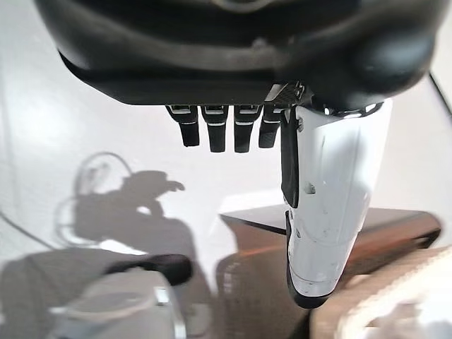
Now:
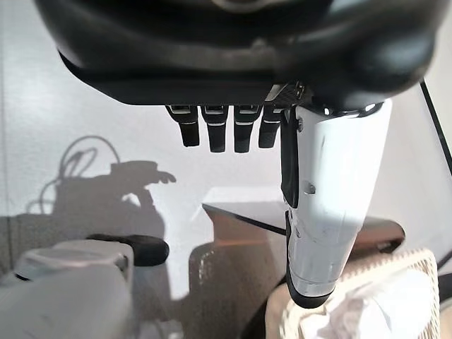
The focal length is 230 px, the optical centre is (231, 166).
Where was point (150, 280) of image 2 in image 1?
[174, 300]
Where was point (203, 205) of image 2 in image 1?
[220, 215]
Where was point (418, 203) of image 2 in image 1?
[442, 190]
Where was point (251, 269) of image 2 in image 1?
[277, 278]
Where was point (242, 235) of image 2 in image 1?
[264, 243]
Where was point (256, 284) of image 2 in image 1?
[284, 294]
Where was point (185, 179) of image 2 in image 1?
[199, 191]
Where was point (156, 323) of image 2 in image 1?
out of view
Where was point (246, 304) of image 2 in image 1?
[276, 317]
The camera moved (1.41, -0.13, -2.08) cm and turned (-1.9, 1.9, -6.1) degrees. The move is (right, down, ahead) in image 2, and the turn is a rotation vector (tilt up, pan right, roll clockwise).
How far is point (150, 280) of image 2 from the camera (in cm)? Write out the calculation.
Match in image 1: (174, 300)
Lens distortion: small
Corrected for the turn = (174, 300) rotated by (1.9, -1.9, 6.1) degrees = (154, 284)
Disparity in x = 154 - 150 = 4 px, too small to triangulate
Estimated depth: about 52.6 cm
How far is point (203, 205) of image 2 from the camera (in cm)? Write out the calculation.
Match in image 1: (220, 215)
Lens distortion: small
Corrected for the turn = (220, 215) rotated by (1.9, -1.9, 6.1) degrees = (208, 205)
Disparity in x = 208 - 203 = 5 px, too small to triangulate
Estimated depth: about 60.4 cm
